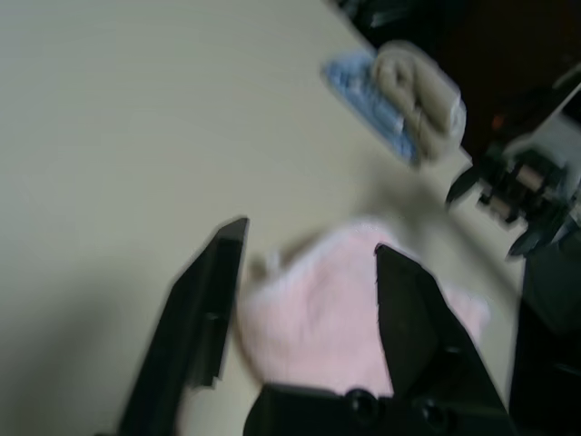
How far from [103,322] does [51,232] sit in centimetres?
6.3

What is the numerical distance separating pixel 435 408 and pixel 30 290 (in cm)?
20.1

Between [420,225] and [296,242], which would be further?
[420,225]

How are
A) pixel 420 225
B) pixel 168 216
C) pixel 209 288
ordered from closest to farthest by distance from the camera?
1. pixel 209 288
2. pixel 168 216
3. pixel 420 225

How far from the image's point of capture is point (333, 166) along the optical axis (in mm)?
379

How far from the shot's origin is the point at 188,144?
0.29m

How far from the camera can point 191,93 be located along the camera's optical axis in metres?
0.33

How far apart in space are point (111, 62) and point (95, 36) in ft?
0.11

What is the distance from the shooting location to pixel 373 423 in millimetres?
58

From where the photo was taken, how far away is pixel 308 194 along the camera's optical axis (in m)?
0.33

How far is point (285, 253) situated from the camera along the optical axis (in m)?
0.28

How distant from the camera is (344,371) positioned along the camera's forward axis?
0.756 feet

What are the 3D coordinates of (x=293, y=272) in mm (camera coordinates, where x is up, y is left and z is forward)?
(-38, -3, 265)

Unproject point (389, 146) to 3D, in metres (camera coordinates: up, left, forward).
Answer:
(0.100, -0.136, 0.487)

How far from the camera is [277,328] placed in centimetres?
22.9

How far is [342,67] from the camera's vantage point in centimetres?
49.7

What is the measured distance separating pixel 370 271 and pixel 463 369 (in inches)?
8.77

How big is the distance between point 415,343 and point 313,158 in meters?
0.30

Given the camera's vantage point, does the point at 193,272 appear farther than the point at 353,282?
No

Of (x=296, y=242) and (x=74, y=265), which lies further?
(x=296, y=242)

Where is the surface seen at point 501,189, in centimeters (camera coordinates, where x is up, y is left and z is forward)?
(2.8, -19.2, 32.4)

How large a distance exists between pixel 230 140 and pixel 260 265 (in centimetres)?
12.4

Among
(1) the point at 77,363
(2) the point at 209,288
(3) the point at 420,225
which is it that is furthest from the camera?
(3) the point at 420,225
